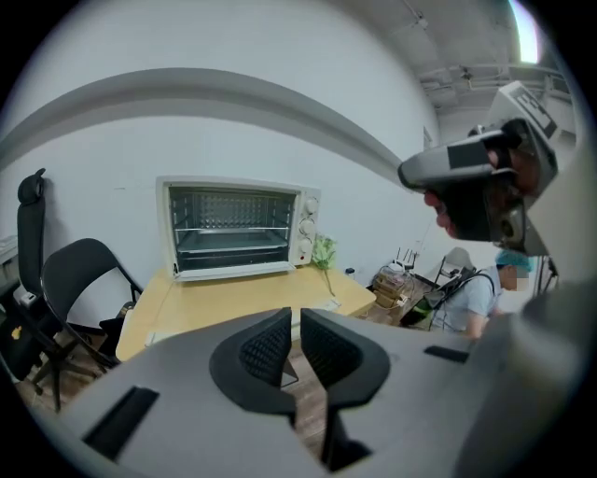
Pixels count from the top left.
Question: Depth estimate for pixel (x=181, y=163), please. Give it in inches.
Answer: It's 18.9 in away.

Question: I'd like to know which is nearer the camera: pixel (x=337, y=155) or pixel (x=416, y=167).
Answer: The nearer one is pixel (x=416, y=167).

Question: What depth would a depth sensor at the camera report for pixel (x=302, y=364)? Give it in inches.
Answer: Around 29.5 in.

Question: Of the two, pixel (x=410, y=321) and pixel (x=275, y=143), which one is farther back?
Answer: Pixel (x=410, y=321) is further away.

